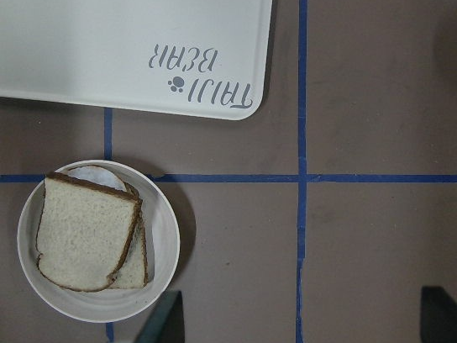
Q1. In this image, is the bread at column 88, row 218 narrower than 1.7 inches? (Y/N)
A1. N

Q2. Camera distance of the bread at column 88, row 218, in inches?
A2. The depth is 17.8 inches.

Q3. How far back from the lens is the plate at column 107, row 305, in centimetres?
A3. Somewhere near 49.0 centimetres.

